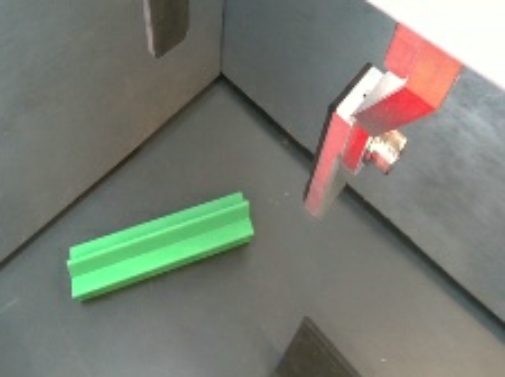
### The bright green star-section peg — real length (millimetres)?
150 mm

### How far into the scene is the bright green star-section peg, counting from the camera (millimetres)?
289 mm

